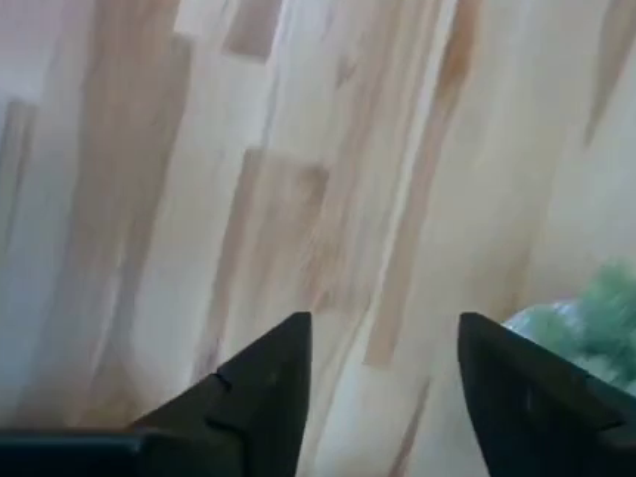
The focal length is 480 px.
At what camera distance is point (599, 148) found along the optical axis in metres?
0.28

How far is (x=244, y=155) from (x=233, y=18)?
0.06 metres

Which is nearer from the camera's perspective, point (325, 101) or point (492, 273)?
point (325, 101)

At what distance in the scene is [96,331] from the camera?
0.23m

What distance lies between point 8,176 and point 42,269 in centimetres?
4.2

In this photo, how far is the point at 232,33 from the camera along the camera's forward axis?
227mm

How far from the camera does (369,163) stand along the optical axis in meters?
0.25

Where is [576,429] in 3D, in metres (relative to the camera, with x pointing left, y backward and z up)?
(-0.034, -0.060, -0.025)

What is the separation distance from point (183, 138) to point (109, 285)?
0.08 metres

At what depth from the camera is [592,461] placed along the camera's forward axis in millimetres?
56

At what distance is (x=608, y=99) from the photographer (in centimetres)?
27.8

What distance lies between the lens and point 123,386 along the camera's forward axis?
0.754ft

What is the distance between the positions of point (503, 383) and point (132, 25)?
0.703 ft

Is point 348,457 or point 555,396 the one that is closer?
point 555,396

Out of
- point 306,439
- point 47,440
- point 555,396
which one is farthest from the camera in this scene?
point 306,439

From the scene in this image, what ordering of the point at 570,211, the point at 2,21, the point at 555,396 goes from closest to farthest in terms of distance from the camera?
1. the point at 555,396
2. the point at 2,21
3. the point at 570,211

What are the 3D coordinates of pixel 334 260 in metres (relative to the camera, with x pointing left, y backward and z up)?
(-0.009, -0.248, -0.012)

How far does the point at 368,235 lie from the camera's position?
0.825 ft

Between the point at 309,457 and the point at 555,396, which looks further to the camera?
the point at 309,457

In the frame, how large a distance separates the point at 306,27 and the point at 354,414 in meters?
0.20

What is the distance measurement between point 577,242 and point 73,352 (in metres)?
0.28

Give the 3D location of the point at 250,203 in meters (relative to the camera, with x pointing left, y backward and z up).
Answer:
(0.032, -0.236, 0.017)

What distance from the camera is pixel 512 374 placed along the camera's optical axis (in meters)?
0.08
